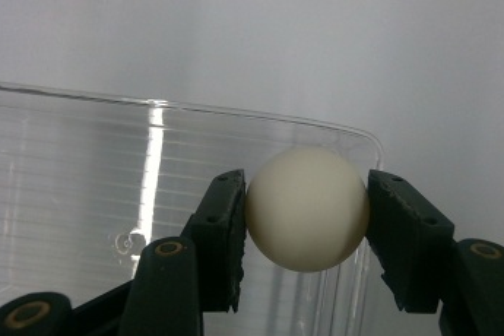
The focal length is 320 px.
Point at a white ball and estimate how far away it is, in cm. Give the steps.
Position in the image: (307, 200)
Edge pixels: (246, 209), (368, 209)
Span in pixels = 368 - 246 = 122 px
True span: about 3.3 cm
Distance from the camera = focal length * true span / span in pixels = 320 * 3.3 / 122 = 8.7 cm
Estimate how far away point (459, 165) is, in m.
0.208
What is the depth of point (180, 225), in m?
0.207
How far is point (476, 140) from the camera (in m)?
0.207
